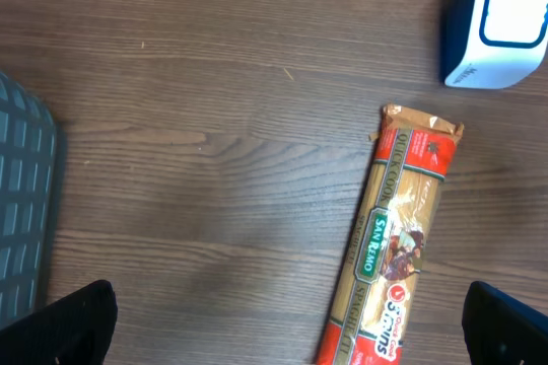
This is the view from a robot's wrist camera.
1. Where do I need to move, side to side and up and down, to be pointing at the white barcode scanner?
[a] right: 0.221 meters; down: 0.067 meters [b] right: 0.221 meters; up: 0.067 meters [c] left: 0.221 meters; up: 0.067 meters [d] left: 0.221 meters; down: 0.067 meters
b
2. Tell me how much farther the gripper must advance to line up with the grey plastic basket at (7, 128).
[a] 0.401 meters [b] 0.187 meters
b
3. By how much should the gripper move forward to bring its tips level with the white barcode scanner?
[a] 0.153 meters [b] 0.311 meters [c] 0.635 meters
b
